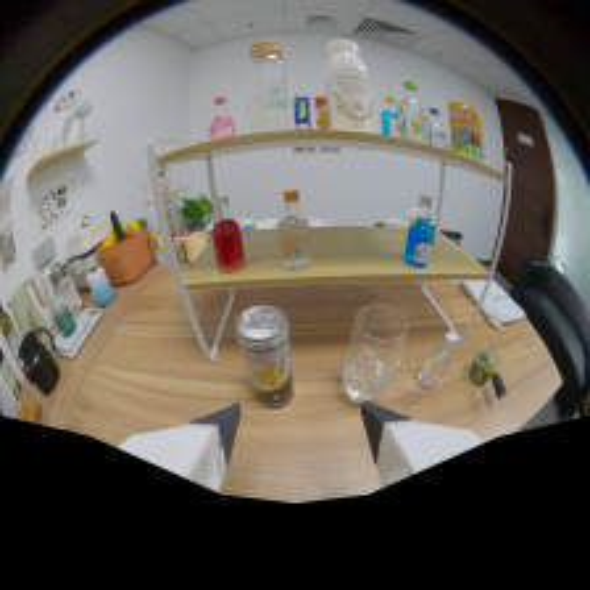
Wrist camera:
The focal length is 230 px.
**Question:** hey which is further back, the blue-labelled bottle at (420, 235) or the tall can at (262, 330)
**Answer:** the blue-labelled bottle

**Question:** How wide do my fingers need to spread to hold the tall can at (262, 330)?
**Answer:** 4.9 cm

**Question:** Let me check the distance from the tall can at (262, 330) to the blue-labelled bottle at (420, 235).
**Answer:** 23.0 cm

